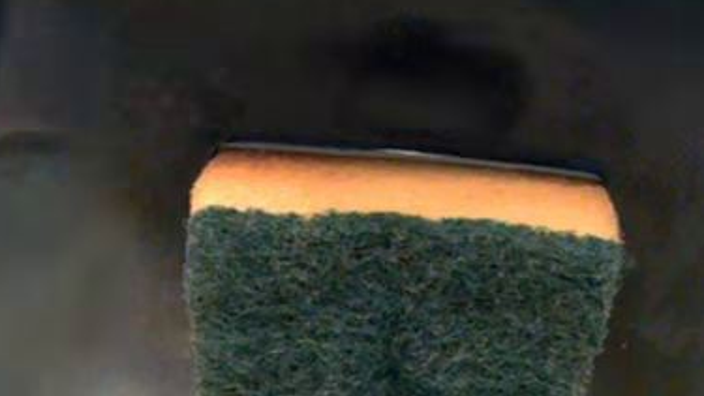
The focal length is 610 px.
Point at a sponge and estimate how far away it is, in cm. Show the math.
Location: (398, 361)
Endpoints: (198, 382), (588, 382)
Apparent size = 588 − 198 = 390 px
Actual size ≈ 5.0 cm
Distance from the camera = focal length × actual size ÷ apparent size = 610 × 5.0 ÷ 390 = 7.8 cm
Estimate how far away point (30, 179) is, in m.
0.100
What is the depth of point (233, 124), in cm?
9.7
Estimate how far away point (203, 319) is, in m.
0.076
